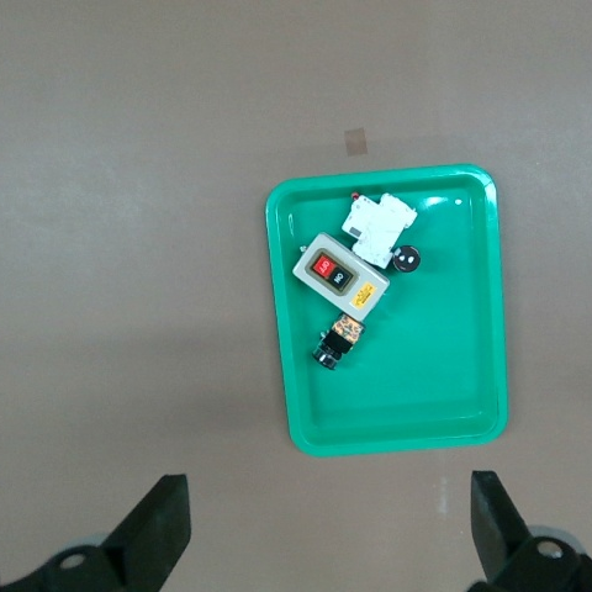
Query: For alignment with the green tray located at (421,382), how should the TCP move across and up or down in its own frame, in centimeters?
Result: Right 8.2 cm, then down 7.7 cm.
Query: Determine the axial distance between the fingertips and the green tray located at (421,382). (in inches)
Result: Approximately 16.8 in.
